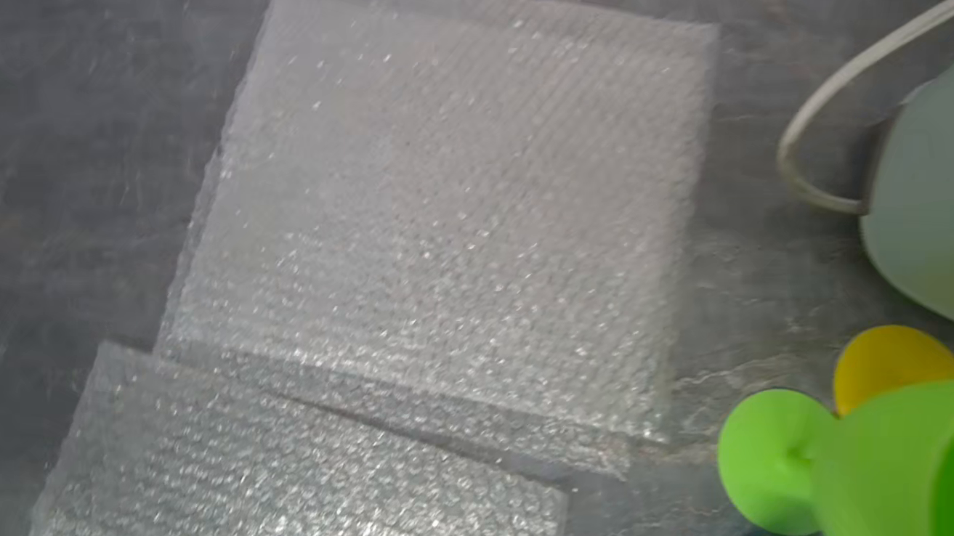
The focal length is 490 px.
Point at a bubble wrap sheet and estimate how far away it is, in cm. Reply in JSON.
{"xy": [441, 235], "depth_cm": 30.7}
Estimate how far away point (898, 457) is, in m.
0.138
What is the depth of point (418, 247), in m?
0.307
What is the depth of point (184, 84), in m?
0.343
